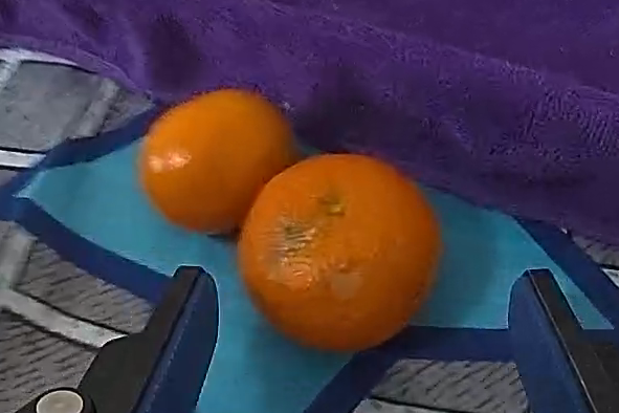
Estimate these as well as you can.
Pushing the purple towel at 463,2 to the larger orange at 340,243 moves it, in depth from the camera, closer
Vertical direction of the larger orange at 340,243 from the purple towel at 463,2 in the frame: down
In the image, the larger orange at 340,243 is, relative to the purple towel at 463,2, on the left.
